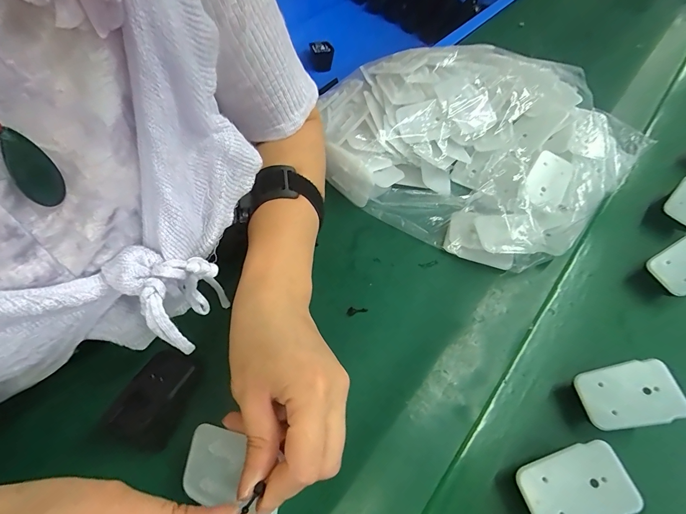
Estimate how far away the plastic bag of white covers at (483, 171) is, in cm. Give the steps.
Edge pixels: (325, 140), (651, 140)
Actual size: about 36.6 cm
Size in the image = 651 - 325 = 326 px
Focal length: about 330 px
Distance from the camera = focal length * actual size / size in the image = 330 * 36.6 / 326 = 37.0 cm
